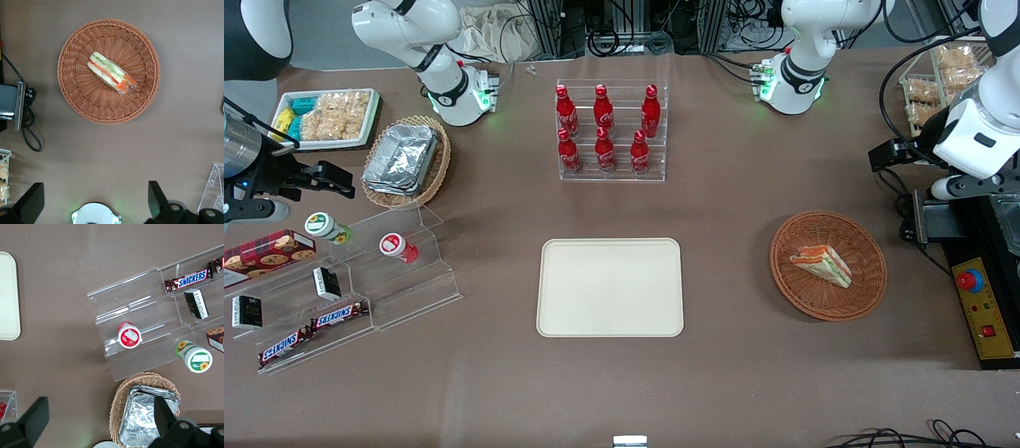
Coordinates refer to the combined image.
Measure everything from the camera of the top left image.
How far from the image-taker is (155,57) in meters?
0.499

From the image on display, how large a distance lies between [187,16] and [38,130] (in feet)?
1.942

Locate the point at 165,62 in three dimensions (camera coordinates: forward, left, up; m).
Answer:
(0.547, -0.164, 0.152)

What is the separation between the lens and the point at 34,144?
0.643 meters

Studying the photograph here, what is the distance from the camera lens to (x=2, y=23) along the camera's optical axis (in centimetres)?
56.1

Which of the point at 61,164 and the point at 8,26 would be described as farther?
the point at 61,164

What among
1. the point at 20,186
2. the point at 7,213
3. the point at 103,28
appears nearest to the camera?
the point at 7,213

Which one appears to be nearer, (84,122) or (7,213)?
(7,213)

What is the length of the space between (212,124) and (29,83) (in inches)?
24.15

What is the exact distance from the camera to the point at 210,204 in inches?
25.54

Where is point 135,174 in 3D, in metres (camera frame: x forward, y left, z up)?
(0.645, -0.084, -0.226)

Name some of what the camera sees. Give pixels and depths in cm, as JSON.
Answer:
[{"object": "round reddish-brown wicker basket", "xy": [79, 99], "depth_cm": 56.5}, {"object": "wedge sandwich", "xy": [111, 73], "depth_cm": 48.2}]

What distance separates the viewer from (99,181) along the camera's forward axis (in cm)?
66.3

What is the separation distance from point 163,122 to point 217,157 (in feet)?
0.764

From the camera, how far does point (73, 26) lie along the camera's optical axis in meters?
0.548

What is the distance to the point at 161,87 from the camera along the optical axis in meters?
0.565

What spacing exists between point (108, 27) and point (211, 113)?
413 millimetres

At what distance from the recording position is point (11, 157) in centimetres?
66.2
